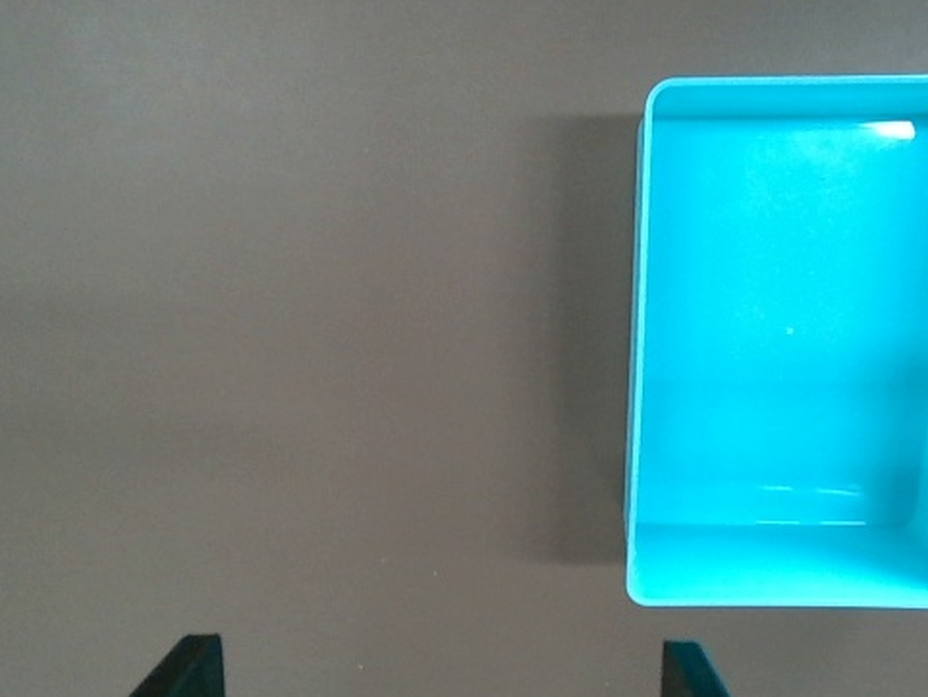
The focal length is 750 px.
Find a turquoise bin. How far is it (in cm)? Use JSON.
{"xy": [855, 238], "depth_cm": 51.2}
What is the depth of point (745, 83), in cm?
40.6
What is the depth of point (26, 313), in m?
0.56
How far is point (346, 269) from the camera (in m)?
0.54
